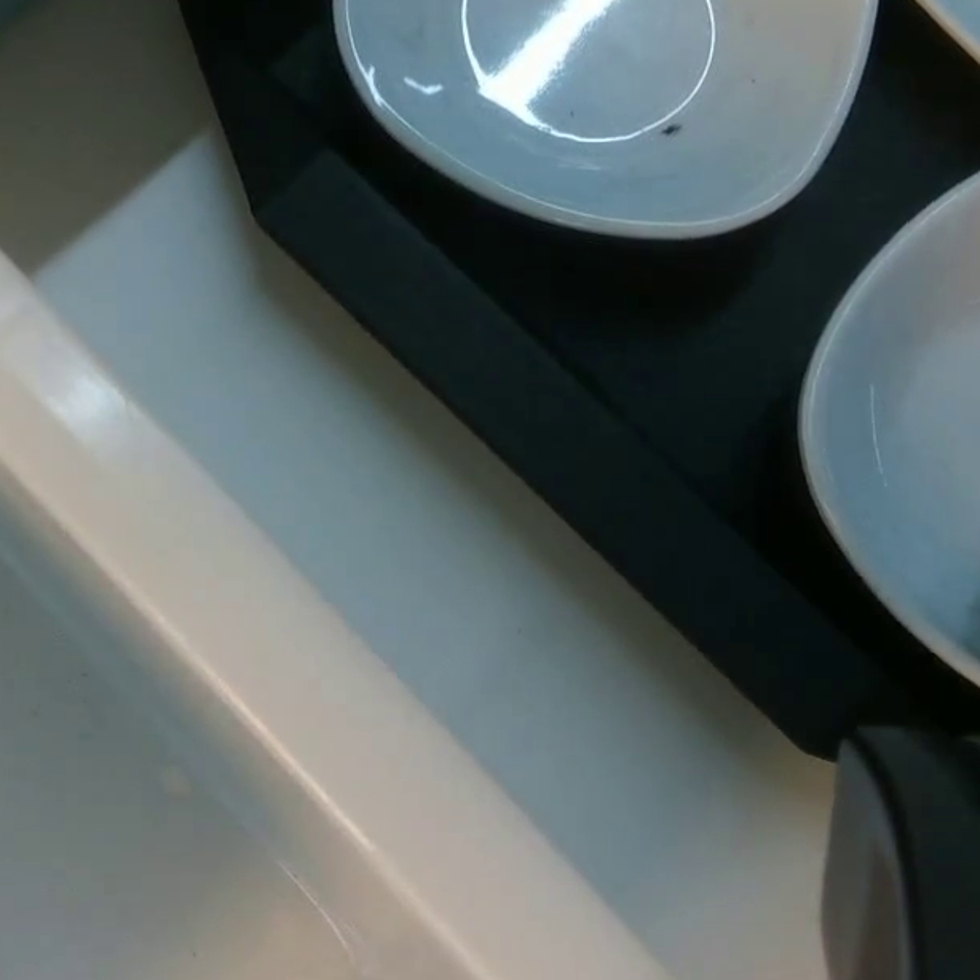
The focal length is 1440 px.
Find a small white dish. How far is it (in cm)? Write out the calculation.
Pixel: (607, 10)
Endpoints: (340, 50), (867, 50)
Size in pixels = 867 - 340 = 527 px
Real size ≈ 12.8 cm
Distance = focal length × real size / size in pixels = 1440 × 12.8 / 527 = 35.0 cm
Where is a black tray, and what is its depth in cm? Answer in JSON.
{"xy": [607, 350], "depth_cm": 35.1}
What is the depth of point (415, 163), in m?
0.353
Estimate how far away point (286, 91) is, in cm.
34.6
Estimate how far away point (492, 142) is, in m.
0.348
